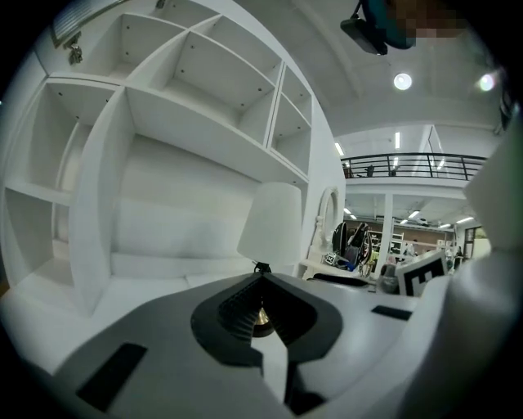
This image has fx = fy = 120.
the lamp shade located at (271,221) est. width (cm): 13.2
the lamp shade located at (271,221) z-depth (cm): 25.8
